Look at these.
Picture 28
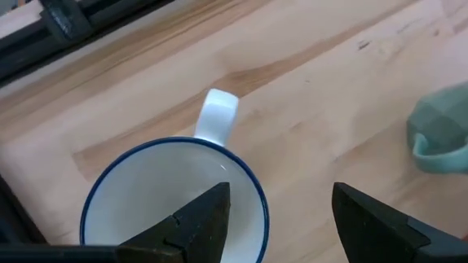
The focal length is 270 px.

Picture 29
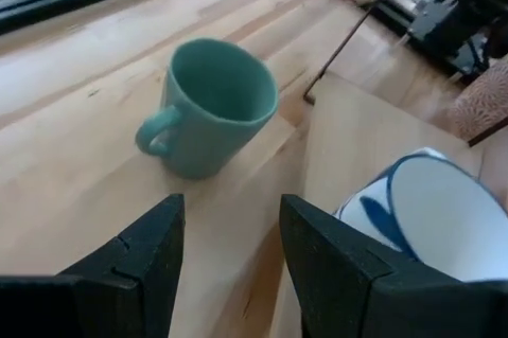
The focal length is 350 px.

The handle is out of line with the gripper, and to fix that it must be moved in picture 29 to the right.
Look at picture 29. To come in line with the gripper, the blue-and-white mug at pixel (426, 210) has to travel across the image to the left.
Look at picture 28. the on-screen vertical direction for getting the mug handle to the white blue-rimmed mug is down
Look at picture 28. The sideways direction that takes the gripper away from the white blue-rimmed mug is right.
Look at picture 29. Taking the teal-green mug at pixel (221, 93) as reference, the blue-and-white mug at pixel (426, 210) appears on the right side in the photo.
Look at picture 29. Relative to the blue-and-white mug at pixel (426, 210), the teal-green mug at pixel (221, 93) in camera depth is farther.
